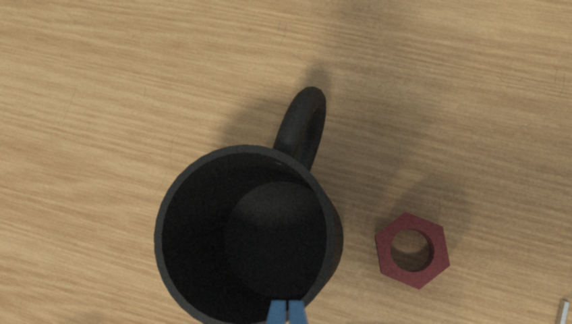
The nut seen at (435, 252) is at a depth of 0.225 metres.
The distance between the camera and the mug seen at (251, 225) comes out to 0.254 metres.
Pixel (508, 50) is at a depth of 0.253 metres.
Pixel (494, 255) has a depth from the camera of 0.237 metres.
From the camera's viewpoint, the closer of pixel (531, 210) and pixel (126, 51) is pixel (531, 210).
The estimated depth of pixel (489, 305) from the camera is 0.233 metres.
